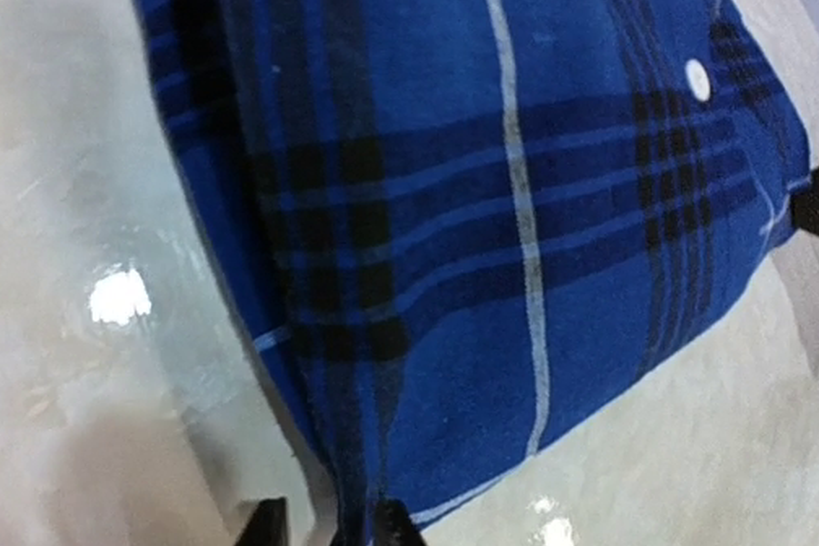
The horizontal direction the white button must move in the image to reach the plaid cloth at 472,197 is left.
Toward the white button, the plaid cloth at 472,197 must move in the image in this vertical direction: up.
